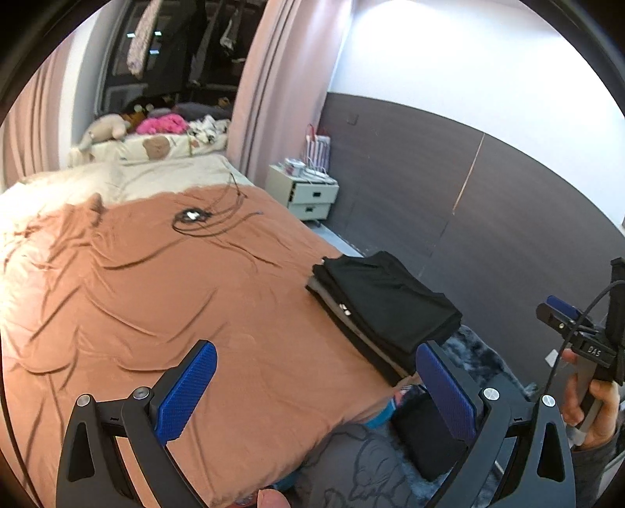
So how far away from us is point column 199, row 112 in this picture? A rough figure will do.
~134 cm
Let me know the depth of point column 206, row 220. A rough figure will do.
~76 cm
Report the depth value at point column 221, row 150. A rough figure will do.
~149 cm
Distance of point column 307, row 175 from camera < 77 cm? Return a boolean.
false
